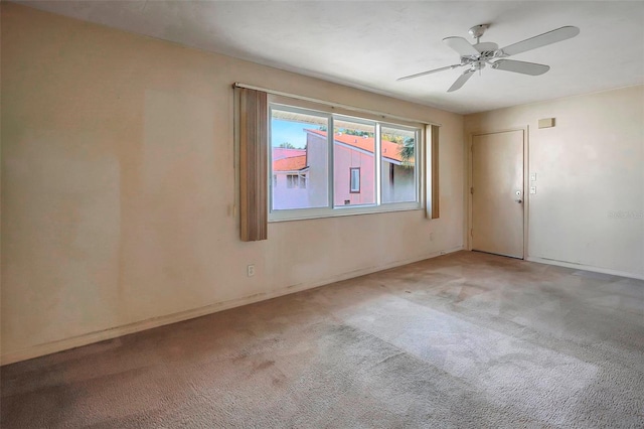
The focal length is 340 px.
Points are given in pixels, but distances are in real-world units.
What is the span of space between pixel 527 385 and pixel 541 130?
14.2 ft

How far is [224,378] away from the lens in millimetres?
2141

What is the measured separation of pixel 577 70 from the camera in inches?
145

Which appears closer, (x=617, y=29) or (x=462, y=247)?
(x=617, y=29)

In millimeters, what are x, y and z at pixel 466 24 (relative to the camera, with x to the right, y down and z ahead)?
(1111, -1460, 2584)

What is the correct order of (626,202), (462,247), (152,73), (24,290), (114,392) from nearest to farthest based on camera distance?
(114,392) → (24,290) → (152,73) → (626,202) → (462,247)

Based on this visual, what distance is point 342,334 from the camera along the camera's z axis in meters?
2.74

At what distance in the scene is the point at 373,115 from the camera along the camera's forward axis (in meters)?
4.59

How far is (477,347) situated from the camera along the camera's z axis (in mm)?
2502

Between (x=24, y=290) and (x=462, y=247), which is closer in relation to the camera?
(x=24, y=290)

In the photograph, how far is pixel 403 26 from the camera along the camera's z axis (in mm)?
2621

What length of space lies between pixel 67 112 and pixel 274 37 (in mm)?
1676

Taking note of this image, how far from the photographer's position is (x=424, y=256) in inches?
213

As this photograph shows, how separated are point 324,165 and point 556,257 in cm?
378

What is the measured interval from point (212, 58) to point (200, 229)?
62.6 inches

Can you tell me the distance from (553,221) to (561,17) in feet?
11.1

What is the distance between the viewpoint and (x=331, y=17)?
2.46 meters

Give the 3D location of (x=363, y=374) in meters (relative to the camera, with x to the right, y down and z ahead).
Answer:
(0.27, 1.03, 2.17)

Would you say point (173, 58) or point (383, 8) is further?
point (173, 58)

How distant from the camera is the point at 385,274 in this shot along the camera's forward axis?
4543mm

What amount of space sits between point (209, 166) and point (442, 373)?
2.55 m

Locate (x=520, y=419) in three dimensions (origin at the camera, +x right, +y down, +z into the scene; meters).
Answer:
(1.03, 1.06, 1.74)

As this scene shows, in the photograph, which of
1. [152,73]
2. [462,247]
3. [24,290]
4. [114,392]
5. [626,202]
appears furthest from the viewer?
[462,247]
